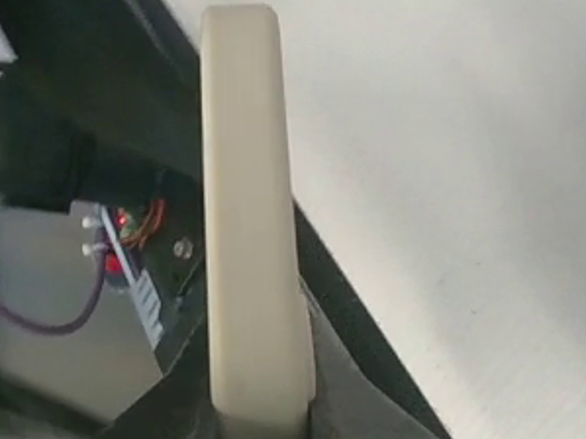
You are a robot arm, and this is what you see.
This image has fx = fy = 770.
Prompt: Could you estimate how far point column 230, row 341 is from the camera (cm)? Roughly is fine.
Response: 10 cm.

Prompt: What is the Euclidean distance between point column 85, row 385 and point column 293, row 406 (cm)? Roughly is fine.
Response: 54 cm.

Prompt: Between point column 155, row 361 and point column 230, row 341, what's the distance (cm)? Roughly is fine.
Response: 45 cm.

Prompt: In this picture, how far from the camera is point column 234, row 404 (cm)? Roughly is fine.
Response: 9 cm.

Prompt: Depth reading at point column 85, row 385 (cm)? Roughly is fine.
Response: 60 cm.

